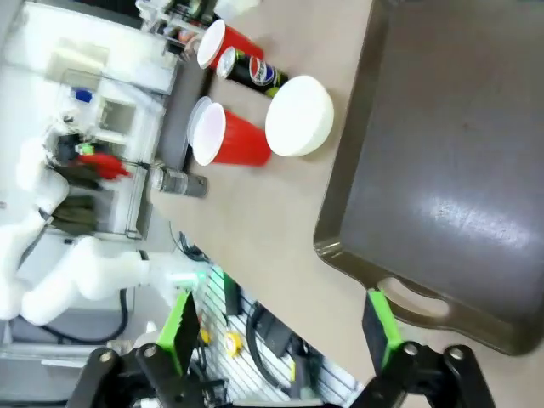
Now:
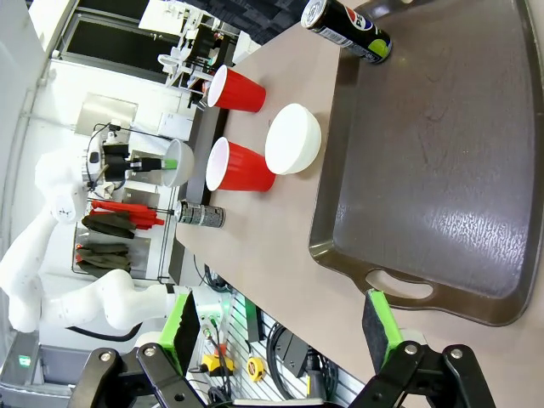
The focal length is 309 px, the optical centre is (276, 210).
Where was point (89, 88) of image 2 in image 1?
[63, 35]
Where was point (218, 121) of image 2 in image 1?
[204, 78]
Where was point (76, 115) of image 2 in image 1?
[47, 60]
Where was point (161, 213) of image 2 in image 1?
[131, 166]
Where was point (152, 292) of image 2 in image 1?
[126, 260]
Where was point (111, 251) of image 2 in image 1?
[78, 204]
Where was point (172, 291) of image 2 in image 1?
[146, 257]
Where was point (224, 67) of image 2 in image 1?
[221, 23]
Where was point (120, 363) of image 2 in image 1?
on the gripper
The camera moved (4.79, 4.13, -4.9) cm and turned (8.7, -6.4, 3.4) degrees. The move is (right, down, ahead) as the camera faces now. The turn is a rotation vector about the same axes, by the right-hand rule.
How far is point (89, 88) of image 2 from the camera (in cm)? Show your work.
Same point in image 1: (63, 35)
Lens distortion: too large to triangulate
Depth by eye: about 294.7 cm
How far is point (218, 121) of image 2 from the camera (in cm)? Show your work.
Same point in image 1: (204, 78)
Lens distortion: too large to triangulate
Depth by eye: about 82.9 cm
